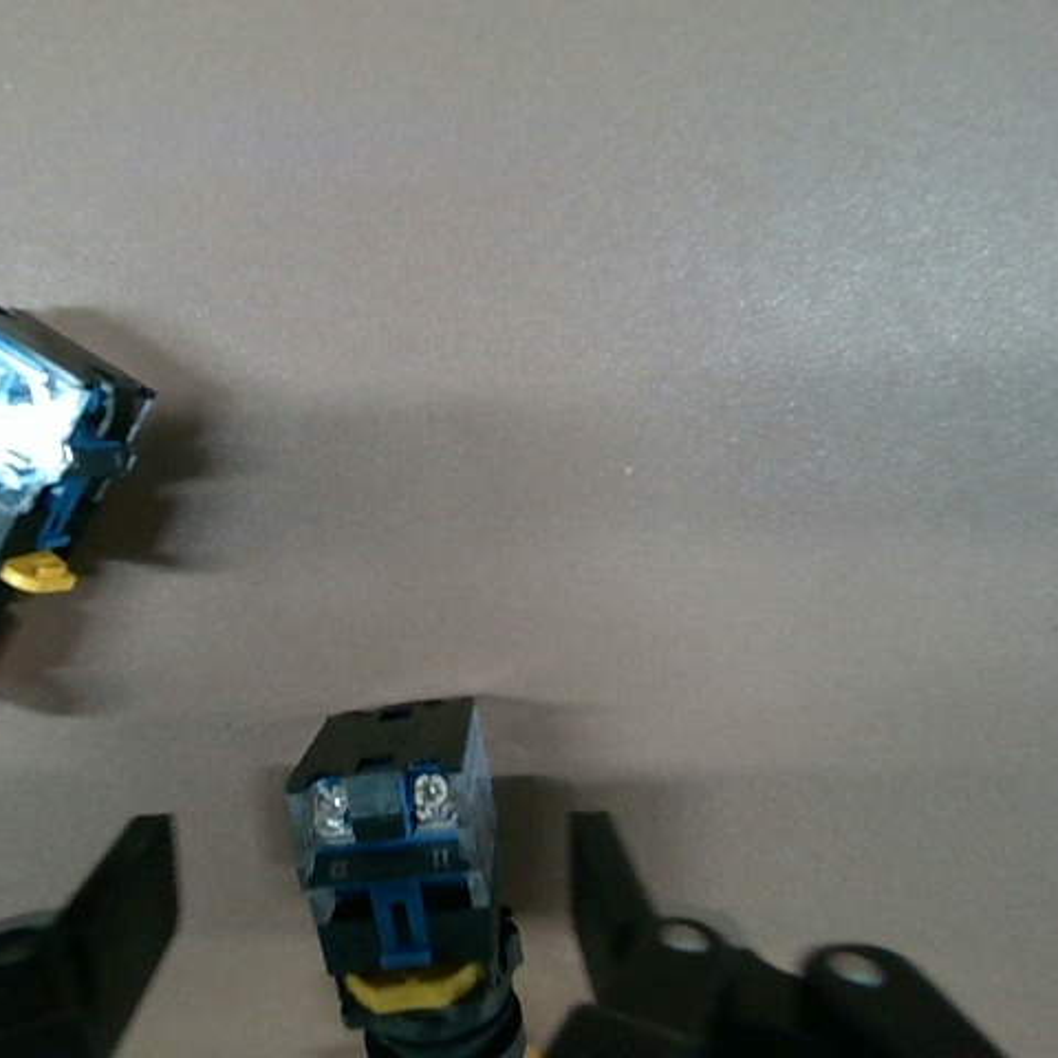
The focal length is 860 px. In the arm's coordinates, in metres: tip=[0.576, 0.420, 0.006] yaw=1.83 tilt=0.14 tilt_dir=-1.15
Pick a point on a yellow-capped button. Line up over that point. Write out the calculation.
Yellow-capped button: at (404, 860)
Where the gripper would land: (372, 843)
Error right in the picture ≈ 0.011 m
Error up in the picture ≈ 0.011 m
Picture right, in the arm's axes = (cos(yaw), sin(yaw)) = (cos(1.83), sin(1.83)) = (-0.256, 0.967)
Picture up, in the arm's axes = (-sin(yaw), cos(yaw)) = (-0.967, -0.256)
Move = error right × picture right + error up × picture up = 0.011 × (-0.256, 0.967) + 0.011 × (-0.967, -0.256) = (-0.013, 0.008) m
New position = tip + move = (0.576, 0.420) + (-0.013, 0.008) = (0.563, 0.428) m
Distance to move = √((-0.013)² + 0.008²) = 0.015 m
Lined up already (within 0.02 m)? 0.015 < 0.02, so yes
